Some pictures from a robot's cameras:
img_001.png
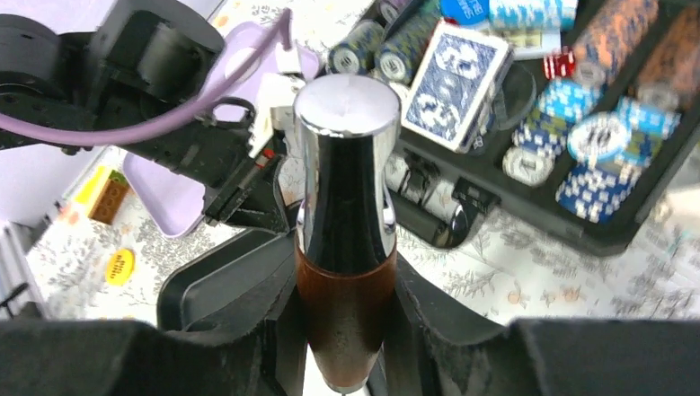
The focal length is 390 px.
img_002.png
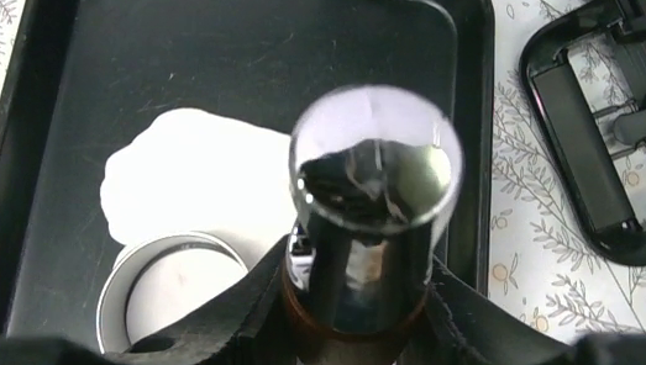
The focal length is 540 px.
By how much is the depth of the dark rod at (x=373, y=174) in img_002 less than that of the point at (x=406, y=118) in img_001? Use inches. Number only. 11.0
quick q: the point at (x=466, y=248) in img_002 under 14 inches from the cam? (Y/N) Y.
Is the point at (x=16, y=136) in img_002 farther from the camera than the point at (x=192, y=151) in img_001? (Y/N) N.
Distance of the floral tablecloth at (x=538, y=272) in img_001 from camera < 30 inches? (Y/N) Y.
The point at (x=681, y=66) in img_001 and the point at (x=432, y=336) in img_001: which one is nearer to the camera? point at (x=432, y=336) in img_001
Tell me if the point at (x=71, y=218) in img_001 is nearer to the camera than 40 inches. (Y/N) Y.
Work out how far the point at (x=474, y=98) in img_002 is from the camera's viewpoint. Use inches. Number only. 11.1
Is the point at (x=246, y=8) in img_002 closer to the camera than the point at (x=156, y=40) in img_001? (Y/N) N.
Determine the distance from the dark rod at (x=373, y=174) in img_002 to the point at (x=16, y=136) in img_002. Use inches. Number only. 10.2
